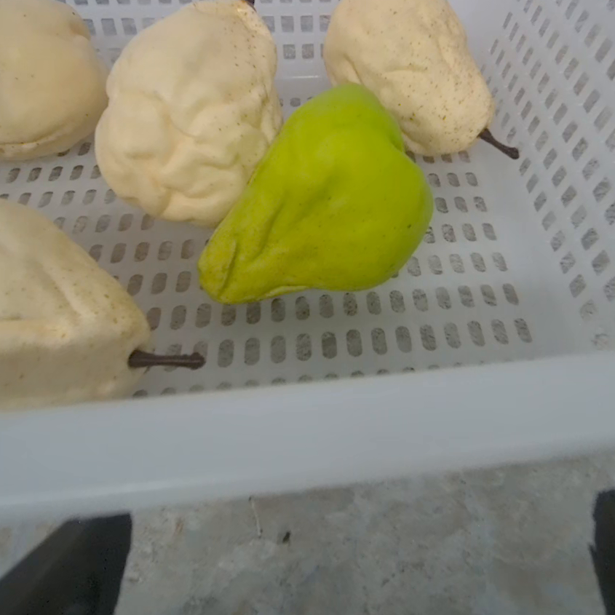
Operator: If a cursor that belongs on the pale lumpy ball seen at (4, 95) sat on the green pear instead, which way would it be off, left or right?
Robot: right
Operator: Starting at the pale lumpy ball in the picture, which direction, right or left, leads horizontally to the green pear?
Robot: right
